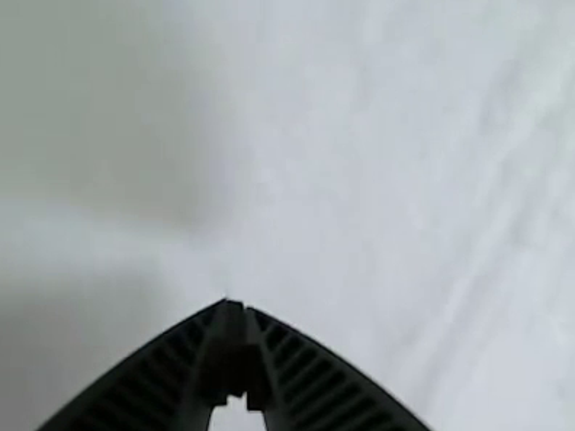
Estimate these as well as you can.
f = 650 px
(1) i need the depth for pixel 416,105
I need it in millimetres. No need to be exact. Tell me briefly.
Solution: About 130 mm from the camera.
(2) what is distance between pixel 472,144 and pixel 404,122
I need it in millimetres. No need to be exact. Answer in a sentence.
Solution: I'd say 15 mm.
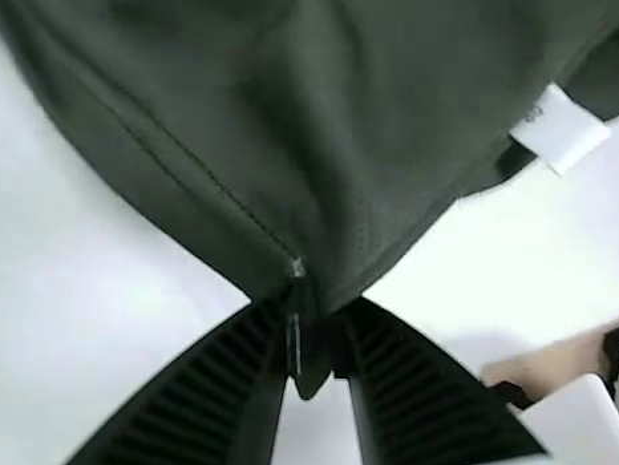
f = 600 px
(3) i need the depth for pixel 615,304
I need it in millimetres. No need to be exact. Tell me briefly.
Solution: About 211 mm from the camera.
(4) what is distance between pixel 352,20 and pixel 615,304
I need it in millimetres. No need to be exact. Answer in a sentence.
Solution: I'd say 138 mm.
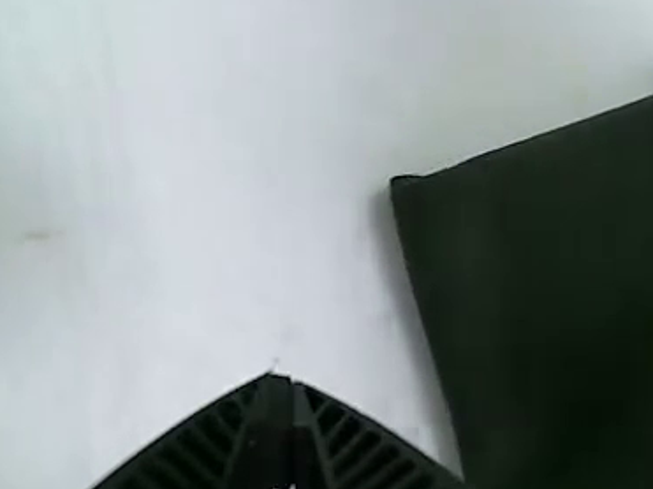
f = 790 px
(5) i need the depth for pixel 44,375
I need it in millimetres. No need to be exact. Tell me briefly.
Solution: About 221 mm from the camera.
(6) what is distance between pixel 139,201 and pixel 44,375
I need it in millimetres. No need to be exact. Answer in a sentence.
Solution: I'd say 56 mm.
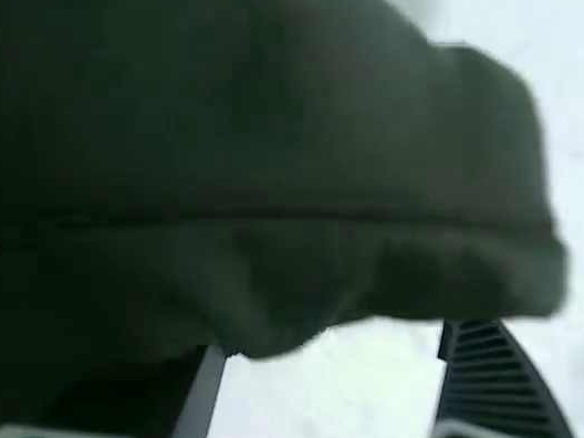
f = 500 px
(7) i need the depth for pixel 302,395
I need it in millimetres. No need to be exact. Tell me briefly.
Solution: About 156 mm from the camera.
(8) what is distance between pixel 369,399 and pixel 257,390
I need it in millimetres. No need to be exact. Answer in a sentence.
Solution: I'd say 36 mm.
